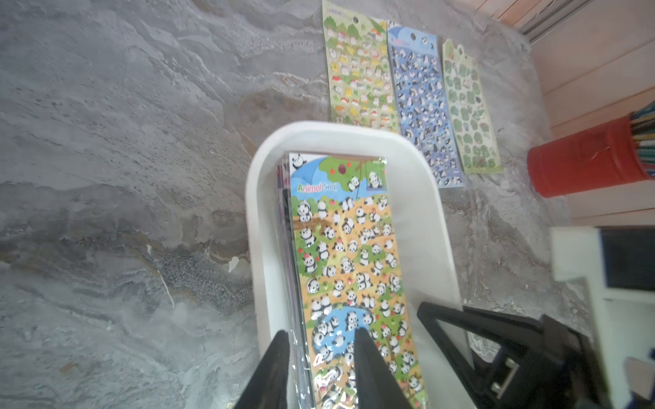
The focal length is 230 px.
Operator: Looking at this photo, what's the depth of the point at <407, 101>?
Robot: Estimated at 0.308 metres.
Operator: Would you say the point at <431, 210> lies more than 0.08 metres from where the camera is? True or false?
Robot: true
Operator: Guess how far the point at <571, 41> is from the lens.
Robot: Around 0.456 metres.
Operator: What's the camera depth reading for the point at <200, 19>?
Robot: About 0.217 metres.
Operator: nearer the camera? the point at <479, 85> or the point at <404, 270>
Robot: The point at <404, 270>, by the look of it.
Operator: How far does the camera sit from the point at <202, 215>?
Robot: Its depth is about 0.192 metres.
